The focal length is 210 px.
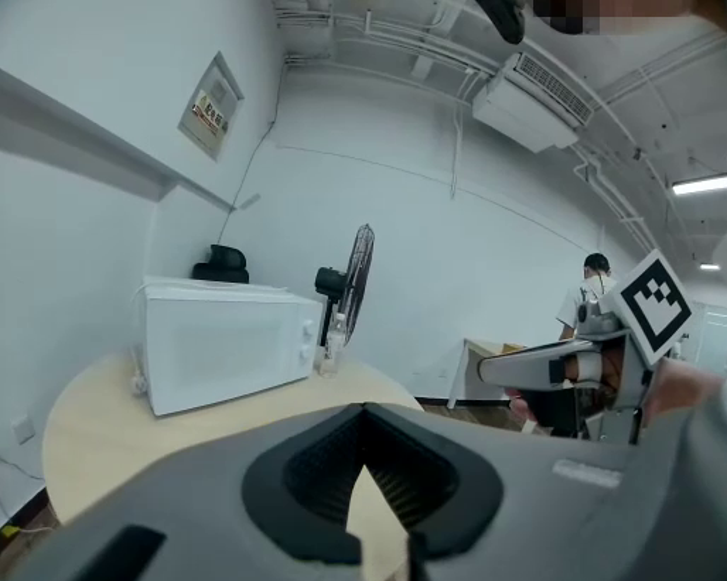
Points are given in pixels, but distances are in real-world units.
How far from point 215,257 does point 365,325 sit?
128.3 cm

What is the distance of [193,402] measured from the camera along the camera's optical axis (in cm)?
34.8

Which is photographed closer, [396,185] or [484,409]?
[396,185]

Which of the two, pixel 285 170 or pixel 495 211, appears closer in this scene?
pixel 285 170

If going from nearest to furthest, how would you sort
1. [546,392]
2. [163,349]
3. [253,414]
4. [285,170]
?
[546,392] < [163,349] < [253,414] < [285,170]

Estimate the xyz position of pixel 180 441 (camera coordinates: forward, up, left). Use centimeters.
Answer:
(26.5, -28.0, 34.0)

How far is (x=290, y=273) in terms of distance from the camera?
1700mm

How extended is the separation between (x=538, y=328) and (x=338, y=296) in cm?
235.1

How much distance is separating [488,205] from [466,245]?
51.3cm

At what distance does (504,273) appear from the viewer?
6.441 feet

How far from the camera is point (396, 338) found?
186.6 cm

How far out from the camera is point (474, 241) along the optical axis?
1901mm

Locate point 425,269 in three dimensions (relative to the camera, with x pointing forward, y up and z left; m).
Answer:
(1.850, 0.190, -0.543)

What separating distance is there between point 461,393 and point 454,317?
0.849 m

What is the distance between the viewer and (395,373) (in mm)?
1898

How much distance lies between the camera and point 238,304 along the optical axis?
42.2 centimetres

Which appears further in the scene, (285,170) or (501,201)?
(501,201)

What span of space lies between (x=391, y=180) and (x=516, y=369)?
1.923 meters

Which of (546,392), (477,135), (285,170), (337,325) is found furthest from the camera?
(477,135)

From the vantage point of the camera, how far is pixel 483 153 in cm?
187.0

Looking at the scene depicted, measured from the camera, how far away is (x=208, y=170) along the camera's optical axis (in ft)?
3.515

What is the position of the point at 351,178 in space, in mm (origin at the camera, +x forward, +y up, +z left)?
(1728, 964, 98)

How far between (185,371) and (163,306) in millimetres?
143
